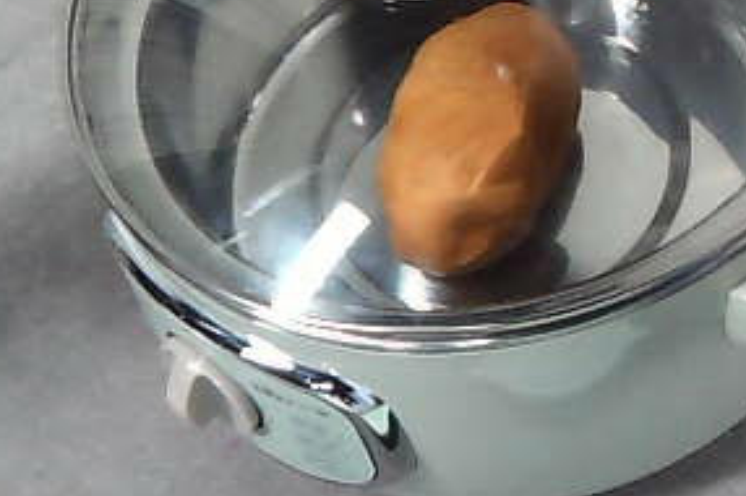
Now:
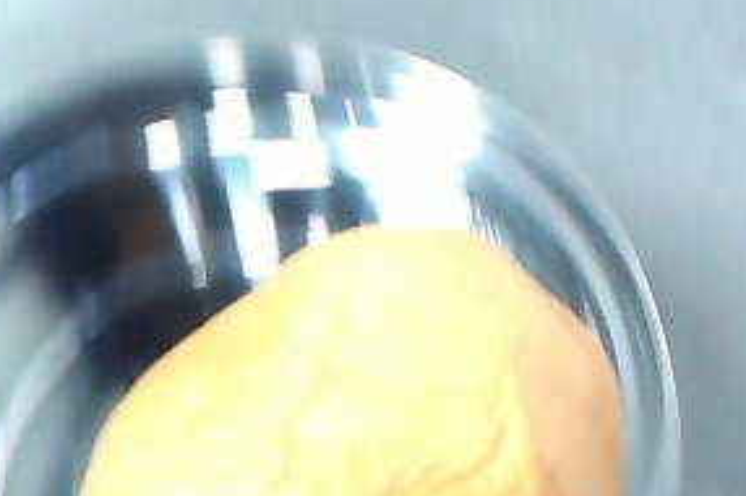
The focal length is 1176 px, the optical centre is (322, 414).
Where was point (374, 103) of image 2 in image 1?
out of view
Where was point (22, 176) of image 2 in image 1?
out of view
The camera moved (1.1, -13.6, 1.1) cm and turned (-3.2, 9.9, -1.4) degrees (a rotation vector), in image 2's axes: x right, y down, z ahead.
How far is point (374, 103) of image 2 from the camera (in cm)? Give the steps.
Match in image 1: out of view, so can't triangulate
Depth ≈ 34.5 cm
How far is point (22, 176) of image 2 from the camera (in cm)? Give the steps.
Match in image 1: out of view, so can't triangulate
Depth ≈ 36.5 cm
